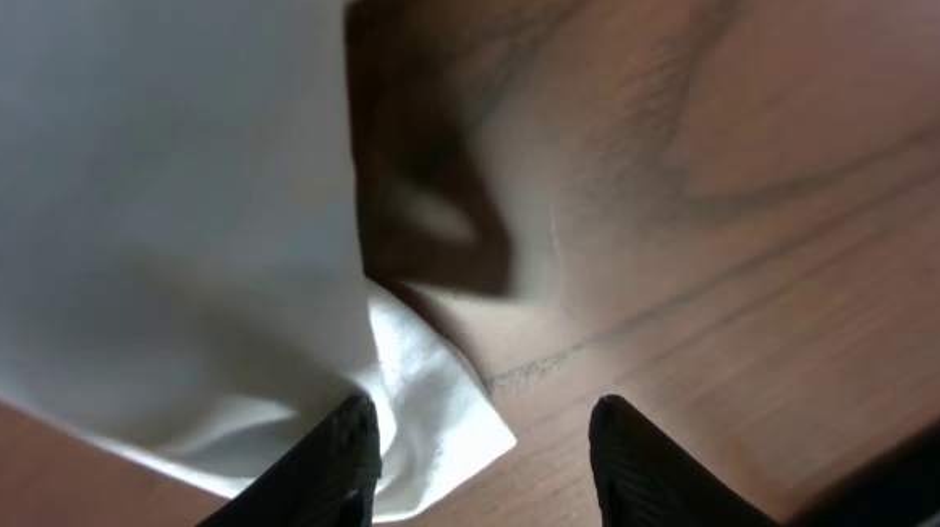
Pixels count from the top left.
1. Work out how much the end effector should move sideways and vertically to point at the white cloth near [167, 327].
55 mm to the left and 18 mm up to line up with the white cloth near [167, 327].
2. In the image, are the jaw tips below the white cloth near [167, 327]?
Yes.
